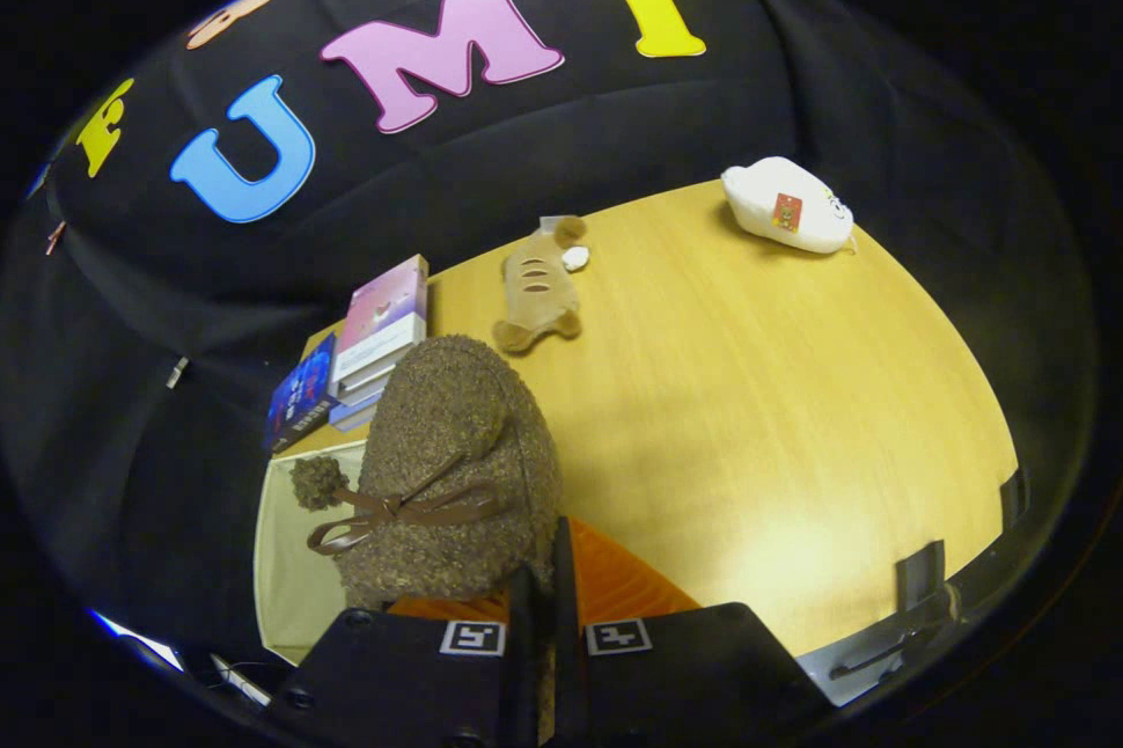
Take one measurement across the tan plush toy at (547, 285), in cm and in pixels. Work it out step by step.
Physical size ≈ 9.9 cm
Endpoints: (504, 283), (575, 287)
Size in pixels = √((575 - 504)² + (287 - 283)²) = 71 px
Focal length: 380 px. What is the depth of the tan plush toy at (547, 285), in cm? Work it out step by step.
Depth = focal length · physical size / size in pixels = 380 · 9.9 / 71 = 53.0 cm
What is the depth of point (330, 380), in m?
0.548
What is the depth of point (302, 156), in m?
0.480
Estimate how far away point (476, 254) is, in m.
0.765
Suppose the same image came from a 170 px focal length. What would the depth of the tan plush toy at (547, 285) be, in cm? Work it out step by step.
Depth = focal length · physical size / size in pixels = 170 · 9.9 / 71 = 23.7 cm
